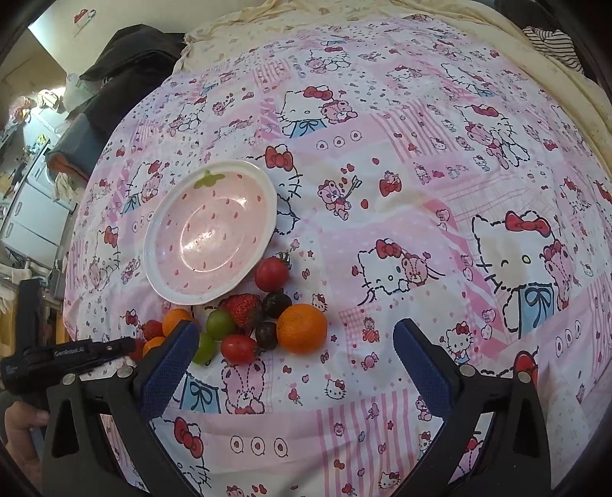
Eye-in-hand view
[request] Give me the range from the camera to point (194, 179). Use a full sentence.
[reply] The range from the camera to point (194, 179) is 30.9 cm.
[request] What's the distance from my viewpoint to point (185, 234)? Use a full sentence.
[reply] The z-distance from the camera to point (185, 234) is 30.1 cm.
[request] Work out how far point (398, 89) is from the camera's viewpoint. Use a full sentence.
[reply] Point (398, 89) has a depth from the camera of 27.3 cm.
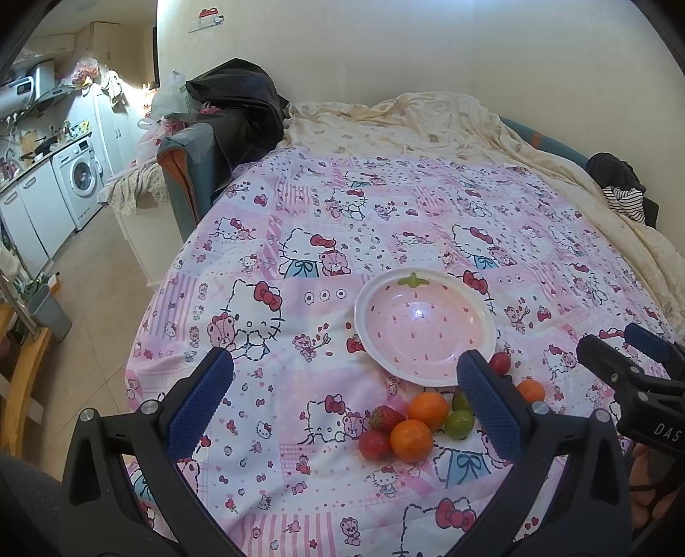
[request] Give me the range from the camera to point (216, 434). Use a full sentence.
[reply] The range from the camera to point (216, 434) is 19.4 cm.
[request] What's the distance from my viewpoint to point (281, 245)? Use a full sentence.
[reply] The z-distance from the camera to point (281, 245) is 43.3 cm.
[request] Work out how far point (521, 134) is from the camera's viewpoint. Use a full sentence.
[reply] Point (521, 134) has a depth from the camera of 101.3 cm.
